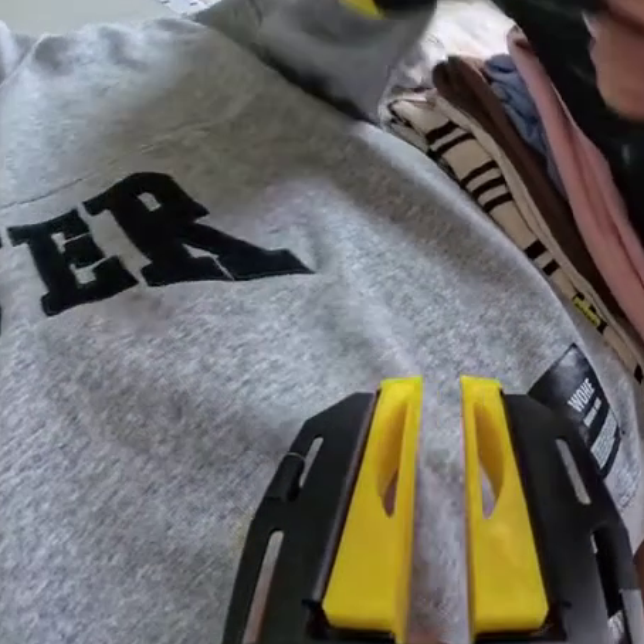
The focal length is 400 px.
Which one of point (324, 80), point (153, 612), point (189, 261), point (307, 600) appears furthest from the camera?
point (324, 80)

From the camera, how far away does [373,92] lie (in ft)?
0.95

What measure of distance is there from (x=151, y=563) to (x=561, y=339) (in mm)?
261

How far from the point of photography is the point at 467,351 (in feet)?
0.72

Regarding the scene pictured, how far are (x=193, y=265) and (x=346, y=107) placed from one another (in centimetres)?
18.3

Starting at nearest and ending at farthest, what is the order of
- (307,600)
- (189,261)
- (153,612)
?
(307,600), (153,612), (189,261)

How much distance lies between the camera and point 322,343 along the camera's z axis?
20.5 centimetres

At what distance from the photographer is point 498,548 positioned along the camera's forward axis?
0.06m

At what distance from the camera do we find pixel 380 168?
274 millimetres

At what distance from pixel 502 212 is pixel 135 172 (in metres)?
0.29

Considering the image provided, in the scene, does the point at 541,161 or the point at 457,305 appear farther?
the point at 541,161

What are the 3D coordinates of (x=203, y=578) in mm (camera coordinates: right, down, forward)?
(-56, 101, 143)

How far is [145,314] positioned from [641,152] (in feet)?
1.17

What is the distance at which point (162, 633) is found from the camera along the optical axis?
0.424 feet

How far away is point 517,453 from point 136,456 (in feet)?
0.52

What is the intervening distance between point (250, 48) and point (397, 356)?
11.84 inches

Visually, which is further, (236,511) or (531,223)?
(531,223)

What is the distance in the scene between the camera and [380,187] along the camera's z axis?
0.885 ft

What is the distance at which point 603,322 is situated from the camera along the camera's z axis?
0.926ft

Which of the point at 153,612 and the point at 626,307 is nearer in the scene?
the point at 153,612

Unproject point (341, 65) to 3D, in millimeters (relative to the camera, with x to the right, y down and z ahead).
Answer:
(2, -198, 280)

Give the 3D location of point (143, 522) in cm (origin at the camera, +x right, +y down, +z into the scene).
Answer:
(-8.1, 8.0, 15.3)

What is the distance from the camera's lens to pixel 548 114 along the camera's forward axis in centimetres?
28.1
